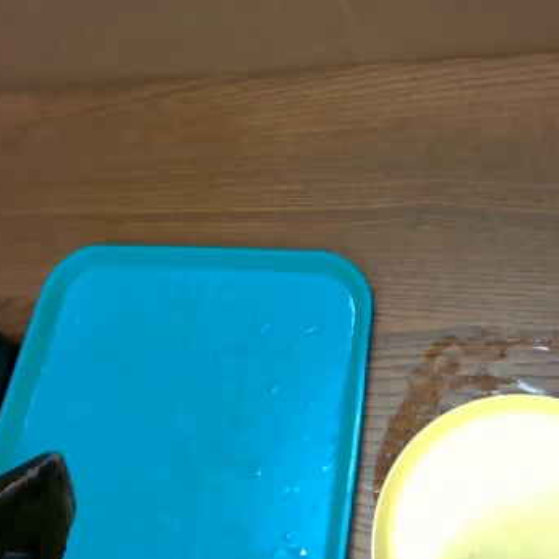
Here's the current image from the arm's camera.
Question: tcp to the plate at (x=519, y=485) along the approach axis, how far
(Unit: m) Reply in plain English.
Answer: 0.179 metres along the approach axis.

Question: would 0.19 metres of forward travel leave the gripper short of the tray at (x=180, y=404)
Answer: yes

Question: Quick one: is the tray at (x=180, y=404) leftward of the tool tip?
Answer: yes

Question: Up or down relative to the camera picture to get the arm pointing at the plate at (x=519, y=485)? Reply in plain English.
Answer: It has to go down to point at the plate at (x=519, y=485).

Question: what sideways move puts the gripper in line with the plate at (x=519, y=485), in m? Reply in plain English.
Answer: Close to 0.124 metres right.

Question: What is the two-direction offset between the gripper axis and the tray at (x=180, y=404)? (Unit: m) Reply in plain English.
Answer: The in-plane displacement from the gripper axis to the tray at (x=180, y=404) amounts to 0.113 metres left and 0.185 metres down.

